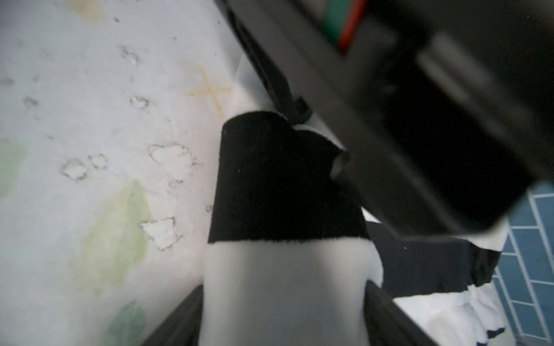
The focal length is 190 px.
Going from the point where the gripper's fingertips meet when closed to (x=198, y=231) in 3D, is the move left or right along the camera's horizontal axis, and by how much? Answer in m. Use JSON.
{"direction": "left", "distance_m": 0.044}

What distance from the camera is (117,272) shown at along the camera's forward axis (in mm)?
84

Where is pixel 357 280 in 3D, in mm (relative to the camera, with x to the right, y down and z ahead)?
(31, 38, 77)

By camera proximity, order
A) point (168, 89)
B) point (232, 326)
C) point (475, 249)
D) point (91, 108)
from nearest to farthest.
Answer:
1. point (232, 326)
2. point (91, 108)
3. point (168, 89)
4. point (475, 249)

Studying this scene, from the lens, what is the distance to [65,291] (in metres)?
0.075

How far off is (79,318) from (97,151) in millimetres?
64

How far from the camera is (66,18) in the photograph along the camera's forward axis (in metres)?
0.092

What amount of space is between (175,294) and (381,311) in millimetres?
91

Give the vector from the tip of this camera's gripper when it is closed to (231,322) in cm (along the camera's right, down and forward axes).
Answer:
(-1.8, -0.2, -2.5)

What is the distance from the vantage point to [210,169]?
0.115 metres

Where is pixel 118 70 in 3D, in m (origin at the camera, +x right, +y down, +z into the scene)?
(-0.082, -0.051, 0.099)

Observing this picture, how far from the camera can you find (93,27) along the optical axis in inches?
3.82

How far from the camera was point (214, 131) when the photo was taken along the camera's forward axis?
0.121 metres

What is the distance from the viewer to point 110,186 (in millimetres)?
88

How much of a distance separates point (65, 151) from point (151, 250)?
0.174ft

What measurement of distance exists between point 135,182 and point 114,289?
4.4 centimetres

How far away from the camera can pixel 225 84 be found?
13.3 cm

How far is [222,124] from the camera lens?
0.125 metres

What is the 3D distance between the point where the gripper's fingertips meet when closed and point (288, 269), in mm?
29

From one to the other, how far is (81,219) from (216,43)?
0.404ft

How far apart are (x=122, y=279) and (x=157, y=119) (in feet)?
0.241

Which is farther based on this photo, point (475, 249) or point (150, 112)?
point (475, 249)

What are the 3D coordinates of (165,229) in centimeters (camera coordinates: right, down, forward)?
(-5.6, 2.4, 9.6)

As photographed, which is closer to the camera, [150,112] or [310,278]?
[310,278]

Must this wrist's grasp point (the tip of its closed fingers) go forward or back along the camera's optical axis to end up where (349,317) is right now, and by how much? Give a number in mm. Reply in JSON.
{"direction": "back", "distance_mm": 22}

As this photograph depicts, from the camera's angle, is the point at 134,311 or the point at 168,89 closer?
the point at 134,311

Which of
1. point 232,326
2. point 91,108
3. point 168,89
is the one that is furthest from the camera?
point 168,89
